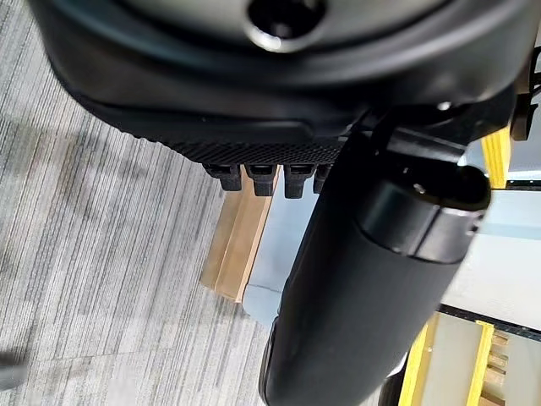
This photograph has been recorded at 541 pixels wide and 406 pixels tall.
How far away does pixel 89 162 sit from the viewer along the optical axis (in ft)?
1.77

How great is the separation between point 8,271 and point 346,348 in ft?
2.17

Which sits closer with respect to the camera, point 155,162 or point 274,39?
point 274,39

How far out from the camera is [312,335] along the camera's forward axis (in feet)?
0.29

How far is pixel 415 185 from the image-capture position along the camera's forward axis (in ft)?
0.20

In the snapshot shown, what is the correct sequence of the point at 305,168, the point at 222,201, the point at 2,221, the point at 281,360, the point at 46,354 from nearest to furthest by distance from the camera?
the point at 281,360 → the point at 305,168 → the point at 2,221 → the point at 46,354 → the point at 222,201

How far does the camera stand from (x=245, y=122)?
0.200ft

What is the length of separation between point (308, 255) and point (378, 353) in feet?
0.13

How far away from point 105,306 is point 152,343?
0.18 meters

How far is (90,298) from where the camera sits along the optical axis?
0.58 metres

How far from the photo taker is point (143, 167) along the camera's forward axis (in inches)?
24.19

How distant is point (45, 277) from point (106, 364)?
0.27 metres

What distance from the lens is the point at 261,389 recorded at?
11.6cm

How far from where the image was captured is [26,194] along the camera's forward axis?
0.48 meters

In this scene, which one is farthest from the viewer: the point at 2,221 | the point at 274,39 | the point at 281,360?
the point at 2,221

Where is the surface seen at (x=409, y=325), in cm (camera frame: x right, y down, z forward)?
(3.9, 3.4, 8.0)

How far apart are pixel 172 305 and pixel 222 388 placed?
0.43 meters

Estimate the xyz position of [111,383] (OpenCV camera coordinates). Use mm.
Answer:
(-430, 422, 640)

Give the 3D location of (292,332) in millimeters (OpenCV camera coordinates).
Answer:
(4, 44, 96)

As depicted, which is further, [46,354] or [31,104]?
[46,354]

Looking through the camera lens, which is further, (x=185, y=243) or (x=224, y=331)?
(x=224, y=331)

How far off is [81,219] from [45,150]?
5.83 inches

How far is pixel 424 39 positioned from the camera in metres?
0.04
